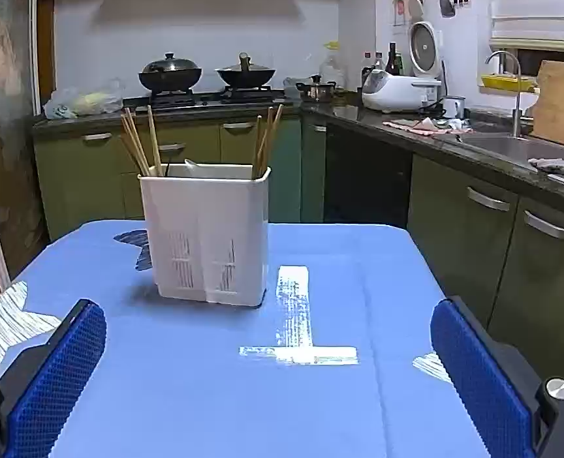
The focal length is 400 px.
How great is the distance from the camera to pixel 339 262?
58.9cm

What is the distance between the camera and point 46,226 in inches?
69.02

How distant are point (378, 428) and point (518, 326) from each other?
2.149 feet

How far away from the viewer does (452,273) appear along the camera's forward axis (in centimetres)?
100.3

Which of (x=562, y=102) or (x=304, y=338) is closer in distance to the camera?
(x=304, y=338)

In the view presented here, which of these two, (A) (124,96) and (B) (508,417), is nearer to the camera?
(B) (508,417)

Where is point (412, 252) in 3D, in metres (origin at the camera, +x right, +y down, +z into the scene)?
(0.206, 0.039, 0.616)

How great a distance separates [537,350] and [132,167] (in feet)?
5.59

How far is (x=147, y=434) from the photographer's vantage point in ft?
0.96

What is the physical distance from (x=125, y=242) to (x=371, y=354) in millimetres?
448

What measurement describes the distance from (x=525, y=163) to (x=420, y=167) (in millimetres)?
326

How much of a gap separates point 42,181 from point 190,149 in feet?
2.40

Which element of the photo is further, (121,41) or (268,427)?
(121,41)

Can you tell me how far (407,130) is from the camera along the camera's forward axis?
1.20 m

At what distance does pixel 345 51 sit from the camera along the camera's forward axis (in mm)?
2290

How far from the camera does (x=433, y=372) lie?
0.36 meters

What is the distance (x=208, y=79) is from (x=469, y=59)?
145.1 cm

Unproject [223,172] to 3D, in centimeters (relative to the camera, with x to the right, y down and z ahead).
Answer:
(-7.0, -6.7, 47.6)

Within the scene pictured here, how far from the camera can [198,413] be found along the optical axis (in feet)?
1.06

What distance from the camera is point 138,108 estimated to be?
1.80 meters

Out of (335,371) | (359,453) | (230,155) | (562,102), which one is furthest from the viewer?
(230,155)

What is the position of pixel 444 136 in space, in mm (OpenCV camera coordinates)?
(488, -269, 1112)

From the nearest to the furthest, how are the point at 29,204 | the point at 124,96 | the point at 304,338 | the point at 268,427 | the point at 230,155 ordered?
the point at 268,427 → the point at 304,338 → the point at 29,204 → the point at 230,155 → the point at 124,96
